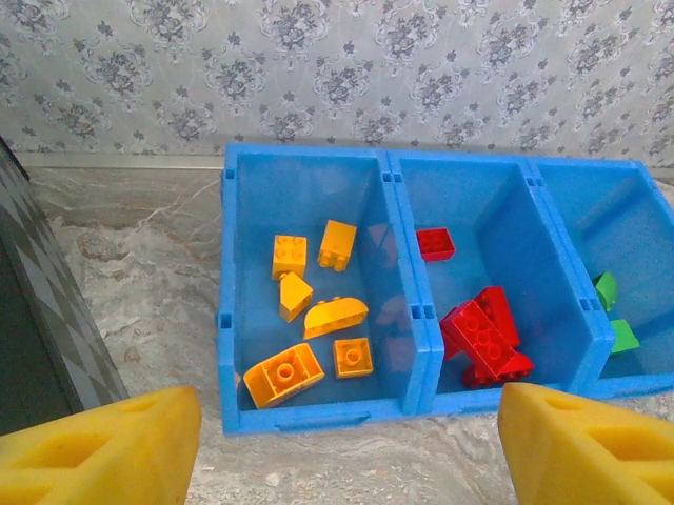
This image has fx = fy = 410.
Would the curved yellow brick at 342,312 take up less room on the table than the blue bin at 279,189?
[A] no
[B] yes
[B]
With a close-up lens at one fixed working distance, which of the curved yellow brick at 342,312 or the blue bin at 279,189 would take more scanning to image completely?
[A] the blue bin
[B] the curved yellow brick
[A]
